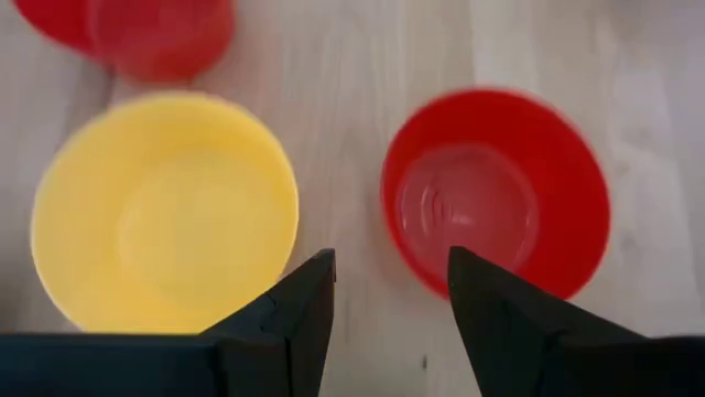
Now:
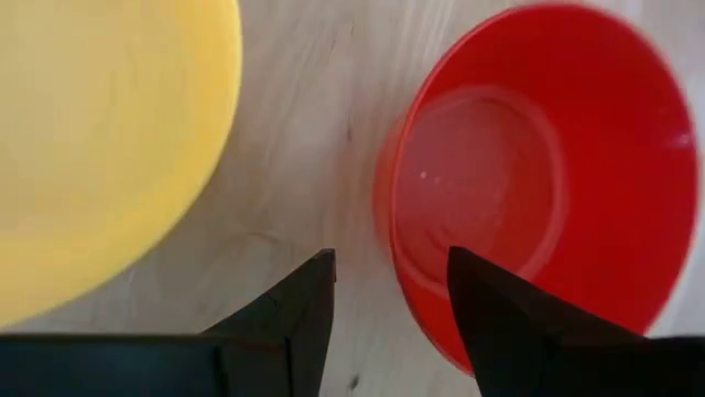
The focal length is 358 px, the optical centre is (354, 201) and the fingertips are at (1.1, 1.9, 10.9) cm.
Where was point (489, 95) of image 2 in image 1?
[452, 149]
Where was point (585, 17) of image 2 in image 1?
[480, 95]
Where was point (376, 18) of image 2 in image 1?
[362, 132]
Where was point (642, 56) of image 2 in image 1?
[532, 108]
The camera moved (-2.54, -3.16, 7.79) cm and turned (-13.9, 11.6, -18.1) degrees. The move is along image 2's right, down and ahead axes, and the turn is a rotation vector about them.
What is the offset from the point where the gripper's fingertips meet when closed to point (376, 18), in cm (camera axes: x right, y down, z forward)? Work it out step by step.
Same point in image 1: (362, 132)
Lens distortion: small
Without the rotation = (362, 132) rotated by (13.9, -11.6, 18.1) degrees = (325, 30)
Disparity in x = 325 - 376 = -51 px
Pixels from centre = 325 - 354 = -29 px
Depth = (focal length * move right - pixels from centre * move ahead) / disparity = (358 * (-2.54) - (-29) * 7.79) / (-51) = (-909.32 - (-225.91)) / (-51) = -683.41 / (-51) = 13.4 cm
Right of the camera = (x - centre x) * depth / focal length = (376 - 354) * 13.4 / 358 = 0.8 cm
Down from the camera = (y - centre y) * depth / focal length = (18 - 201) * 13.4 / 358 = -6.8 cm
From the fingertips = (right, down, depth) - fingertips = (0.8, -6.8, 13.4) - (1.1, 1.9, 10.9) = (-0.3, -8.7, 2.5) cm
Is that point where the fingertips would close? no
